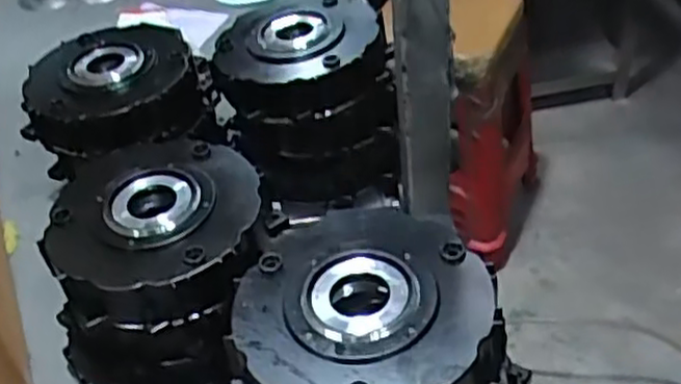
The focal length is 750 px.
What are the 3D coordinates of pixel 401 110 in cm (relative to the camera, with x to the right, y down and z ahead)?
(5.4, -7.1, 66.5)

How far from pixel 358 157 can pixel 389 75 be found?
9.0cm

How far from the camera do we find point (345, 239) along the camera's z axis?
1.718 feet

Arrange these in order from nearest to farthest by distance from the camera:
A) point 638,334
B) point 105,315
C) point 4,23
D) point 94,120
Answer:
point 105,315
point 94,120
point 4,23
point 638,334

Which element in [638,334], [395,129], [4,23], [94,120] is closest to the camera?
[94,120]

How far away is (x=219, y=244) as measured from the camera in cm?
55.4

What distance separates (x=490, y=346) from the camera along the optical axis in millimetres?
465

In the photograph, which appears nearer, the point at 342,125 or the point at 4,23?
the point at 342,125

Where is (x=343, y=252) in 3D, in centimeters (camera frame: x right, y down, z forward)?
(0.2, 4.1, 51.6)

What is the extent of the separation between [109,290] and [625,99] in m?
2.17

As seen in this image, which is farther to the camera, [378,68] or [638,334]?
[638,334]

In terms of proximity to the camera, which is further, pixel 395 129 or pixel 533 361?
pixel 533 361

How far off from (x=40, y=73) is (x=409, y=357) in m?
0.49

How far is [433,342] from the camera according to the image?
45.8 centimetres

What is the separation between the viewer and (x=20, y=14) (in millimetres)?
1189

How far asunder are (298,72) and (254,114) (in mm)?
61

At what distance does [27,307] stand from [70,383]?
0.307 ft

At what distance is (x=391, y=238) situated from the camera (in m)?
0.52

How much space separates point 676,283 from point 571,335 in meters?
0.34

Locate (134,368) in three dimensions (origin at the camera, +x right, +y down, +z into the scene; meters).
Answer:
(-0.161, 0.138, 0.581)

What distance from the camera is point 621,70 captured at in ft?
7.87

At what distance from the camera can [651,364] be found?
151.6cm

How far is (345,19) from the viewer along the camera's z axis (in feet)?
2.50
